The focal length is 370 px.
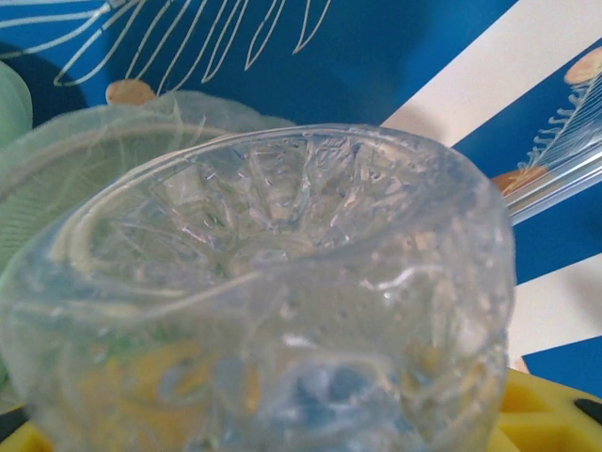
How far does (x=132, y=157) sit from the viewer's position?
0.616 ft

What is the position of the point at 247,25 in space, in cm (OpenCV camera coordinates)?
(-3.7, -13.6, 25.1)

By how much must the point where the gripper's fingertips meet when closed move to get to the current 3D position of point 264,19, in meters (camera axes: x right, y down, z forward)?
(-0.027, -0.175, 0.157)

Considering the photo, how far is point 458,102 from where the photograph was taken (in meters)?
0.379

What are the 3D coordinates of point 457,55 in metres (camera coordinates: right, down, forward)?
(0.137, -0.149, 0.322)

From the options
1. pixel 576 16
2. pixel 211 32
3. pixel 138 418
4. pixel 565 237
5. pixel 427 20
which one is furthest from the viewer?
pixel 565 237

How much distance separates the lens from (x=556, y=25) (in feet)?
1.045

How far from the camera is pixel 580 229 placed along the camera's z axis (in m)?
0.583

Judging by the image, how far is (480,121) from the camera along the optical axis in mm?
419

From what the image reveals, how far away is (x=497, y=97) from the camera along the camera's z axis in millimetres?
388

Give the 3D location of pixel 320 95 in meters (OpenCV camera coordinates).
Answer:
(0.016, -0.114, 0.325)

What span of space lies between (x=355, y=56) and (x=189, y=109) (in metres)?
0.160

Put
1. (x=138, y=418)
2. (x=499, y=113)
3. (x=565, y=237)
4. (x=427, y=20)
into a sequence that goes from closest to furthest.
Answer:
(x=138, y=418) → (x=427, y=20) → (x=499, y=113) → (x=565, y=237)

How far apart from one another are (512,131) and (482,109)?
85mm

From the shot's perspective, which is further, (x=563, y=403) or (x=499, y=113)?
(x=499, y=113)

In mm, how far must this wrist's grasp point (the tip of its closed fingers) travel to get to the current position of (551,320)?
666

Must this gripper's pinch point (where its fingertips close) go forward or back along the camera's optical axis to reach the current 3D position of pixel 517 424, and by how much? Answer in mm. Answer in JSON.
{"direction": "back", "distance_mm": 36}

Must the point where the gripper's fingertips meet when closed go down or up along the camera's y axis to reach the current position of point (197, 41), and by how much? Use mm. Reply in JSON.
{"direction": "up", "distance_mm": 161}

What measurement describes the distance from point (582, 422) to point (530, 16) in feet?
1.150

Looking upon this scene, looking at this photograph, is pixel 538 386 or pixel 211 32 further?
pixel 211 32

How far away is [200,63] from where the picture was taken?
10.54 inches

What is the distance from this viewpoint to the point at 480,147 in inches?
18.53

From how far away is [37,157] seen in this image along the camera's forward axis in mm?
143

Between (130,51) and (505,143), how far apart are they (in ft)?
1.467

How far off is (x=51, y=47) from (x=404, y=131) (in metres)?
0.319

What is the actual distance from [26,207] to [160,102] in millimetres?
83

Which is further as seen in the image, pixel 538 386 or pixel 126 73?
pixel 126 73
